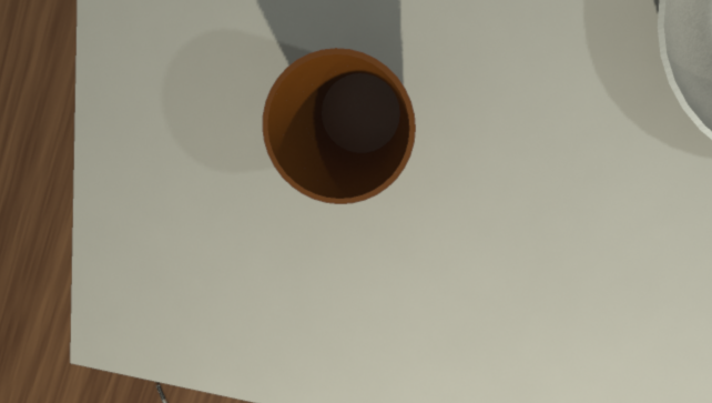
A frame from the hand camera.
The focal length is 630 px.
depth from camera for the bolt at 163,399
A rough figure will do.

46 centimetres.

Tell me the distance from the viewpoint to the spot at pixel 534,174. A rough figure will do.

38 centimetres, roughly.

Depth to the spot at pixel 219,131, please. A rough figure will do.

Estimated at 41 centimetres.

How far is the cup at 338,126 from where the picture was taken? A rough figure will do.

Roughly 39 centimetres.

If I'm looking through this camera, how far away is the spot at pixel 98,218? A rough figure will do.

Close to 44 centimetres.

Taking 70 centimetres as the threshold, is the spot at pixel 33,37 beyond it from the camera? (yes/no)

no

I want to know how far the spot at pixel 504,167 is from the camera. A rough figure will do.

Somewhere near 38 centimetres.

